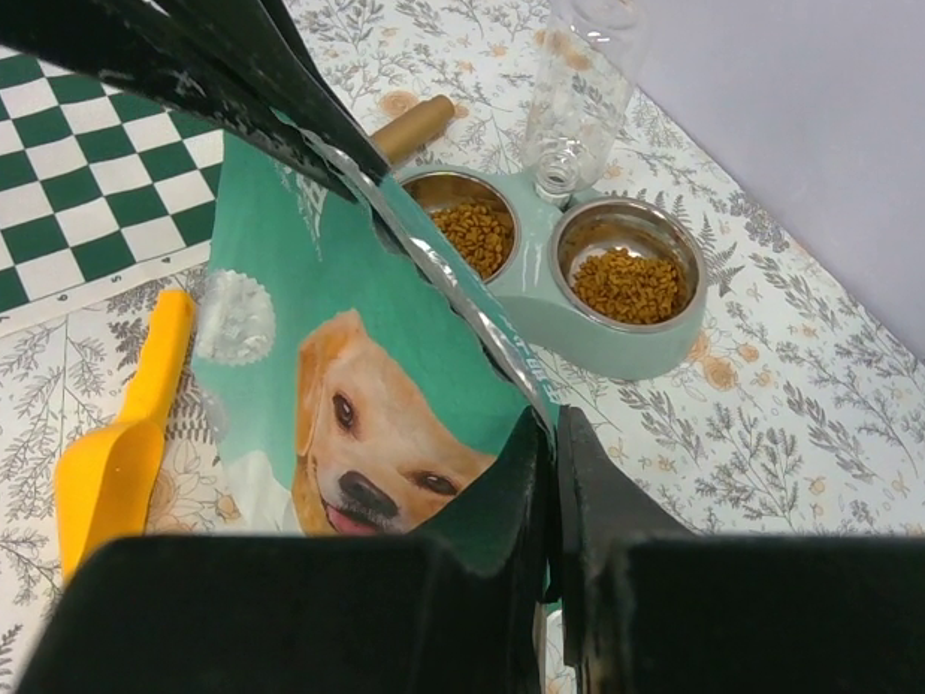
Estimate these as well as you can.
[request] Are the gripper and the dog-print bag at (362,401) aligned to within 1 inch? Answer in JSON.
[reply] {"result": false}
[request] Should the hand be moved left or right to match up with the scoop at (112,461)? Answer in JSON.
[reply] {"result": "left"}
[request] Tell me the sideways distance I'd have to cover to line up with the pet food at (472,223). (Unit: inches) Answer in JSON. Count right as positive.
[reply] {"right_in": -2.9}
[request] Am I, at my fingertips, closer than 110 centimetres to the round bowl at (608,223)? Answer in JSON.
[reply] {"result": true}
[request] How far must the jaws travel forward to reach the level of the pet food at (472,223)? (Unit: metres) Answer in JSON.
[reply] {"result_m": 0.340}
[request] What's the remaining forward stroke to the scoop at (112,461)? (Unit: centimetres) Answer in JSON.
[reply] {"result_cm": 10.9}
